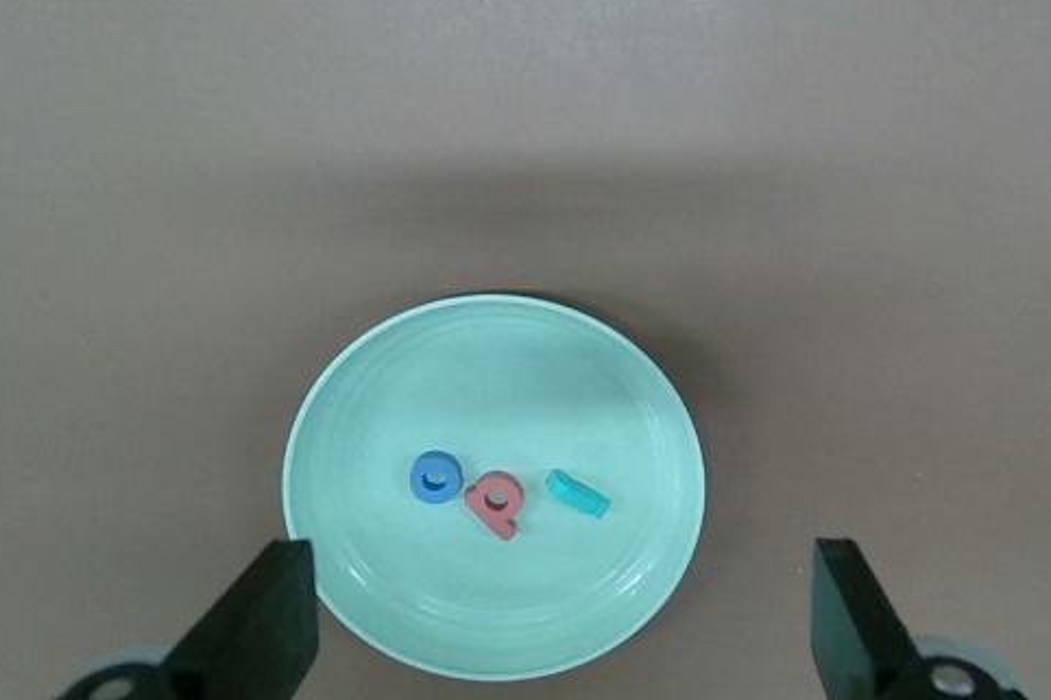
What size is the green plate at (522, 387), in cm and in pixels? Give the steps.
Physical span: about 19.5 cm
Opposite edges: (284, 487), (703, 487)
Span in the image = 703 - 284 = 419 px
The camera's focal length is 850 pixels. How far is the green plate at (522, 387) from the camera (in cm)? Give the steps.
Depth = focal length * physical span / span in the image = 850 * 19.5 / 419 = 39.6 cm
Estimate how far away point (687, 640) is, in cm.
44.6
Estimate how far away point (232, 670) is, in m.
0.118
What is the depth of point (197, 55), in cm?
37.7
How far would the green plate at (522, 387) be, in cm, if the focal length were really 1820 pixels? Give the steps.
Depth = focal length * physical span / span in the image = 1820 * 19.5 / 419 = 84.7 cm
